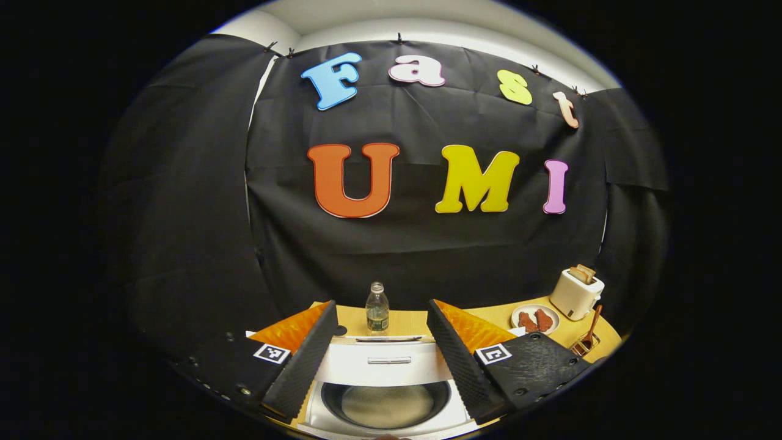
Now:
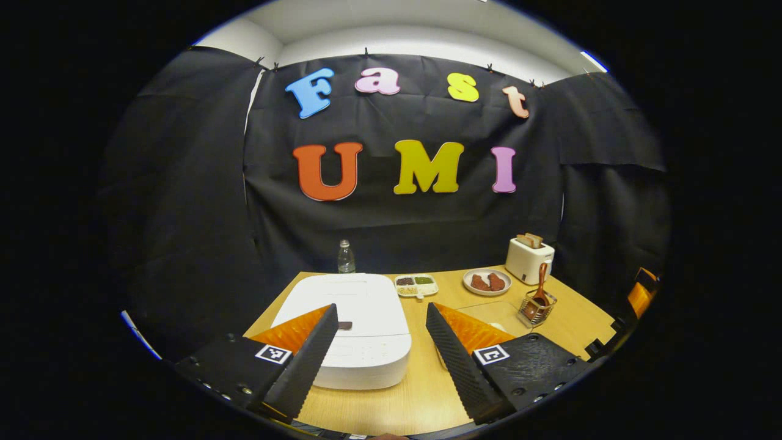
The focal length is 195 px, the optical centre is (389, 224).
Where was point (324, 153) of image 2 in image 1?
[349, 156]
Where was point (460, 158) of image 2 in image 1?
[515, 171]
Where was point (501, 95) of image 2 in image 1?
[552, 100]
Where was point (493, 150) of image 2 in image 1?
[547, 164]
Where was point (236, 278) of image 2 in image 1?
[237, 305]
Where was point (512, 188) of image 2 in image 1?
[562, 209]
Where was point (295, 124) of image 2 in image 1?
[311, 117]
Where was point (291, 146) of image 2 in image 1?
[306, 145]
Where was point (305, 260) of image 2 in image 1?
[320, 288]
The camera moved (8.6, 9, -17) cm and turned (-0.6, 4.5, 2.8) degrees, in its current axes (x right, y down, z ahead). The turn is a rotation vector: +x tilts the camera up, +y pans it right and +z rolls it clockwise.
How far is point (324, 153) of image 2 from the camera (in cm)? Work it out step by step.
In image 1: (349, 156)
Lens distortion: too large to triangulate
Depth ≈ 74.4 cm
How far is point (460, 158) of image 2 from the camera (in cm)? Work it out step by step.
In image 1: (515, 171)
Lens distortion: too large to triangulate
Depth ≈ 80.5 cm
